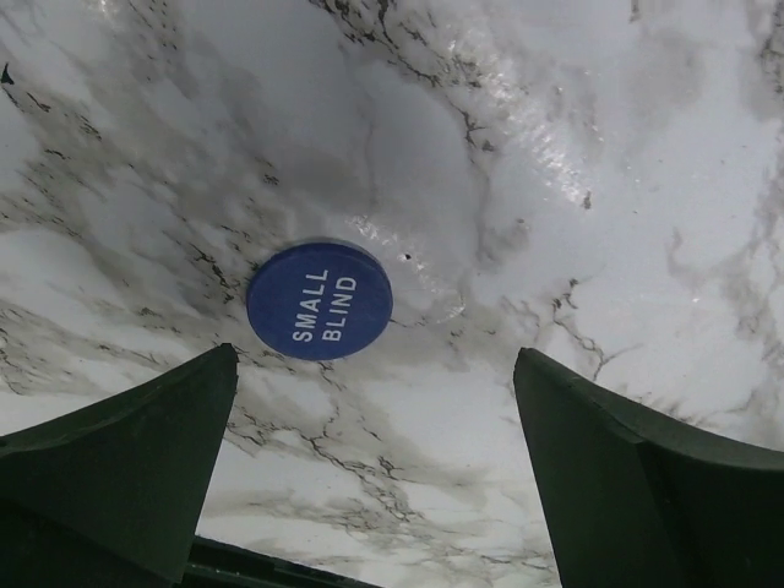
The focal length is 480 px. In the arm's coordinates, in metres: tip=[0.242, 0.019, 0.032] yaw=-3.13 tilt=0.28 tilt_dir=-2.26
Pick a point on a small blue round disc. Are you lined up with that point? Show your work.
Small blue round disc: pixel (320, 299)
Spot straight below the gripper: (366, 319)
Gap right in the image ≈ -0.015 m
Gap up in the image ≈ 0.011 m
Image right, in the arm's axes = (cos(yaw), sin(yaw)) = (cos(-3.13), sin(-3.13)) = (-1.000, -0.012)
Image up, in the arm's axes = (-sin(yaw), cos(yaw)) = (0.012, -1.000)
Move = gap right × image right + gap up × image up = -0.015 × (-1.000, -0.012) + 0.011 × (0.012, -1.000) = (0.015, -0.011) m
New position = tip + move = (0.242, 0.019) + (0.015, -0.011) = (0.257, 0.008) m
Distance to move = √(0.015² + (-0.011)²) = 0.019 m
Lined up (within 0.02 m)? 0.019 < 0.02, so yes
